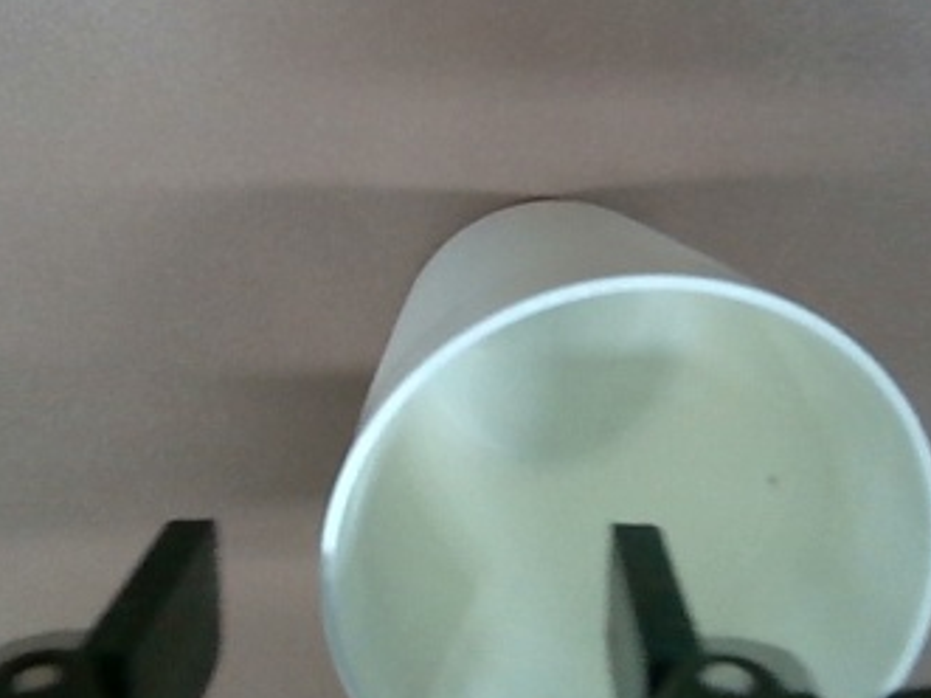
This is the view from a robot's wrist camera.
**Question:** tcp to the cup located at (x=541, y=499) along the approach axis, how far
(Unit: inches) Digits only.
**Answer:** 1.7

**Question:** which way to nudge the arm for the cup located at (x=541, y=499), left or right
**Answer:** right

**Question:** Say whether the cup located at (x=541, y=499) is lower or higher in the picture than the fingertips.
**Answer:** higher

